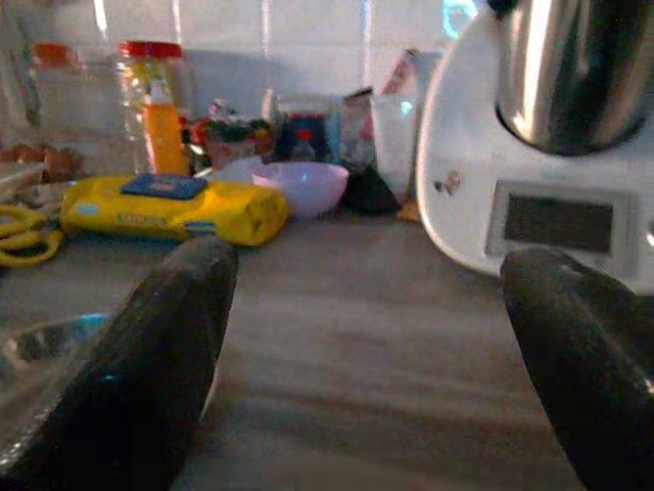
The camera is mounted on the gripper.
Which is farther out, the surface at [509, 462] or the kitchen machine located at [552, 174]?

the kitchen machine located at [552, 174]

How far back from the lens is the surface at [553, 140]? Answer in centimetres. Round it.

41 centimeters

What depth does the camera see the surface at [109, 166] at? Answer in centimetres. Round it.

78 centimeters

Which is further into the scene, the surface at [243, 227] or the surface at [234, 431]?

the surface at [243, 227]

Relative to the camera, is the surface at [305, 476] nearer than the surface at [103, 194]? Yes or no?

yes

